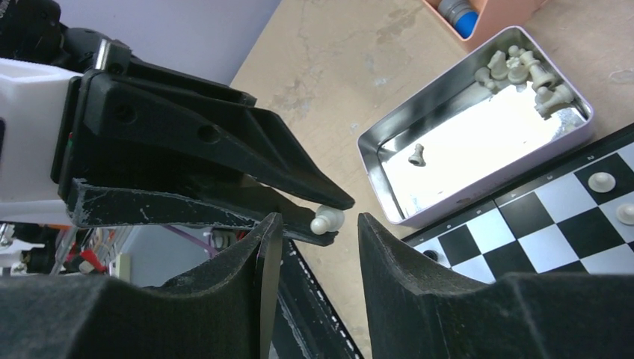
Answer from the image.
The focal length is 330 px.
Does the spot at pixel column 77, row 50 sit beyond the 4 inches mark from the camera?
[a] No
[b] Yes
[b] Yes
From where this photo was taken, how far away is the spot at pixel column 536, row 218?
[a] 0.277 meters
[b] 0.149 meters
[a] 0.277 meters
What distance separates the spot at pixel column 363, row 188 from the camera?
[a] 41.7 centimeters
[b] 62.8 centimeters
[a] 41.7 centimeters
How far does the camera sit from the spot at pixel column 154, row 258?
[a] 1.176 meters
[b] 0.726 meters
[b] 0.726 meters
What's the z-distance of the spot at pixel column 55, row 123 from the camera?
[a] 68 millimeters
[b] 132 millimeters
[b] 132 millimeters
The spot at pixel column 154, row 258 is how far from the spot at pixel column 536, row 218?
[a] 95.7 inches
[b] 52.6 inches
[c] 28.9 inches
[c] 28.9 inches
